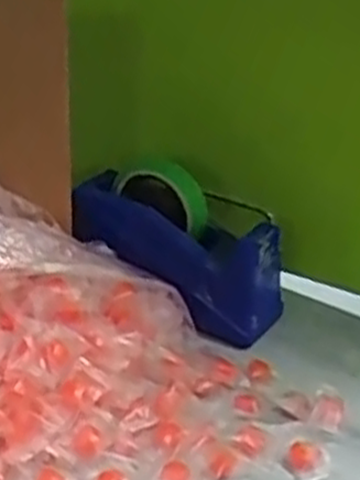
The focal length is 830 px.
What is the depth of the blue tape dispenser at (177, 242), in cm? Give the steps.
Edge pixels: (84, 180), (274, 323)
Real size ≈ 21.4 cm
Size in the image = sqrt((274 - 84)^2 + (323 - 180)^2) = 238 px
Distance from the camera = focal length * real size / size in the image = 830 * 21.4 / 238 = 74.6 cm
